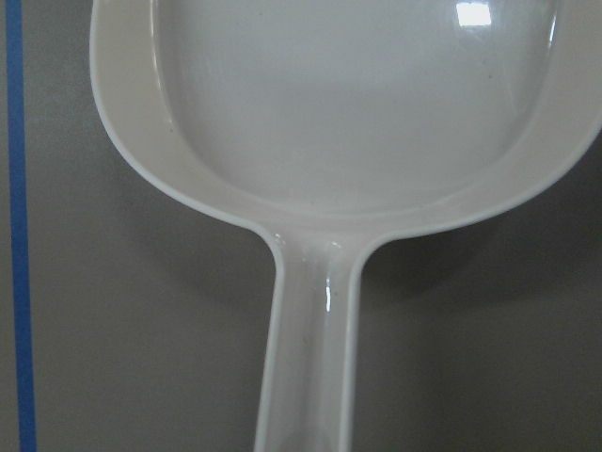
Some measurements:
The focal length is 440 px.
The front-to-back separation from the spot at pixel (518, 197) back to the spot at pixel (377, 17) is 5.7 cm.
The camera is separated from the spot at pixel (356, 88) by 21.9 cm.
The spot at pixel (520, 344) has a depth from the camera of 20.4 cm.
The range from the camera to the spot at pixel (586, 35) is 19.7 cm.
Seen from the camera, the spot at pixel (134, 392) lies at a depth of 22.4 cm.
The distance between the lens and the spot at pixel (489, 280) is 20.7 cm.
